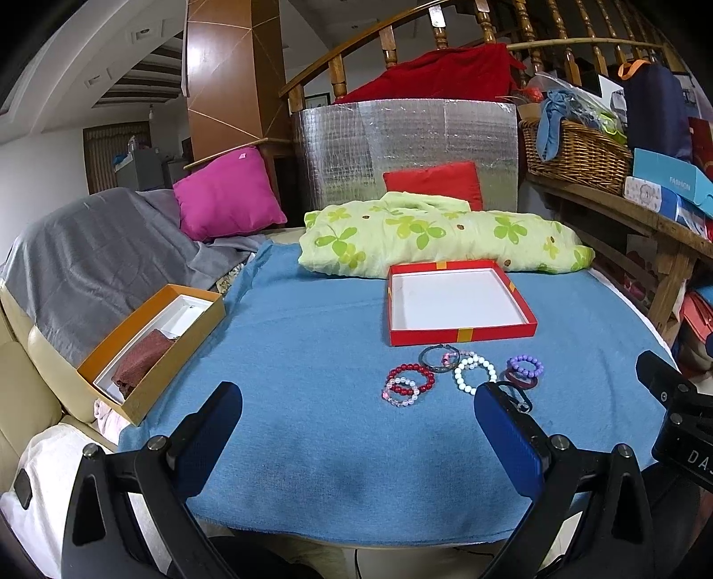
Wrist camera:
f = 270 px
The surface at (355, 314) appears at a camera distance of 55.0cm.
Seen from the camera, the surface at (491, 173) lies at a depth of 101.5cm.
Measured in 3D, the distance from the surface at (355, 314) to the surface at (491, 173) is 97.9cm.
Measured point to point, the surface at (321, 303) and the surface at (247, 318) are 17.5cm apart.
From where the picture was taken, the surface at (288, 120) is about 106.7cm away.
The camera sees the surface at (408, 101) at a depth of 91.5cm.
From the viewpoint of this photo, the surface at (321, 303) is 60.7cm away.
